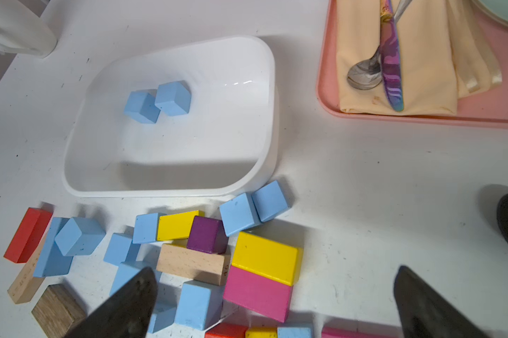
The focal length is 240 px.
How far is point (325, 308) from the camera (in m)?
0.21
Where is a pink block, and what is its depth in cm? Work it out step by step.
Pixel: (257, 293)
Edge pixels: (226, 283), (289, 305)
Span in the image = √((289 - 226)² + (305 - 283)²) = 67 px
Physical span ≈ 6.0 cm
Depth = focal length · physical span / span in the image = 240 · 6.0 / 67 = 21.5 cm
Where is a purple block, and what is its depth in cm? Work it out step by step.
Pixel: (208, 238)
Edge pixels: (190, 231), (227, 239)
Span in the image = √((227 - 190)² + (239 - 231)²) = 38 px
Physical span ≈ 3.8 cm
Depth = focal length · physical span / span in the image = 240 · 3.8 / 38 = 24.0 cm
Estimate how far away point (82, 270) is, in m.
0.29
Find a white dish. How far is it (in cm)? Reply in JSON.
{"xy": [208, 152], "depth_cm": 29.2}
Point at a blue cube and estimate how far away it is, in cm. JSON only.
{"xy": [142, 109], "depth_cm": 30.9}
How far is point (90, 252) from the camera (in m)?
0.29
